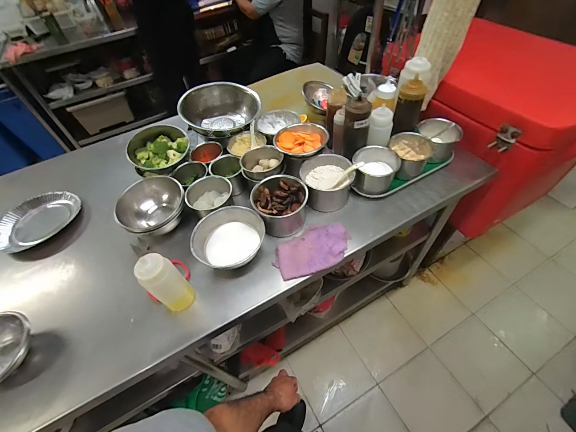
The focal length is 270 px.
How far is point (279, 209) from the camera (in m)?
0.665
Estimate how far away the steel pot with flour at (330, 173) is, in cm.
75.9
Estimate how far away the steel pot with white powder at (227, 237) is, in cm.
67.2
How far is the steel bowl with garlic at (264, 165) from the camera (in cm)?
75.9
